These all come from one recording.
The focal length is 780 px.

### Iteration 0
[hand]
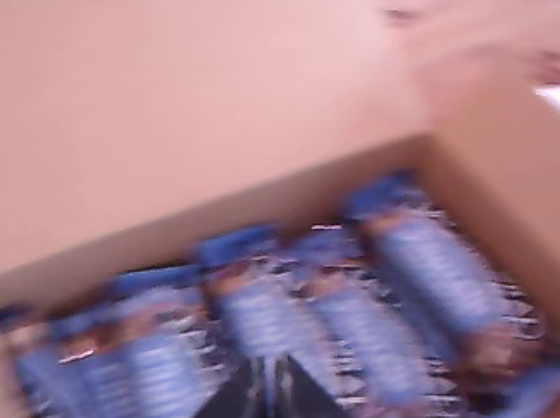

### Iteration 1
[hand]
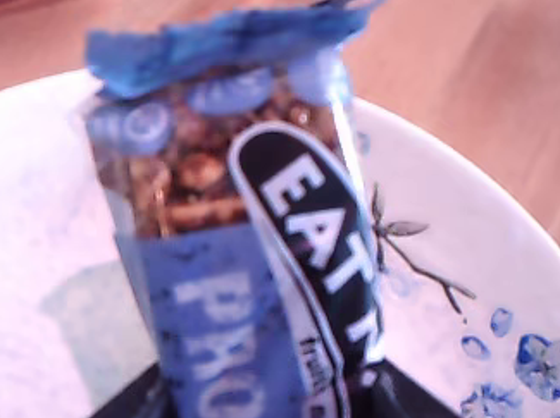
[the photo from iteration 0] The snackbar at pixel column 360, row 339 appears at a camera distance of 33.6cm.
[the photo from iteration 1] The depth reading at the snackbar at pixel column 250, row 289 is 11.0cm.
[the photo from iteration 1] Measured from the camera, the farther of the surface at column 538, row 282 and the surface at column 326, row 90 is the surface at column 538, row 282.
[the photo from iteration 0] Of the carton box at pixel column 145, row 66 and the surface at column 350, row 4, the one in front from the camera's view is the carton box at pixel column 145, row 66.
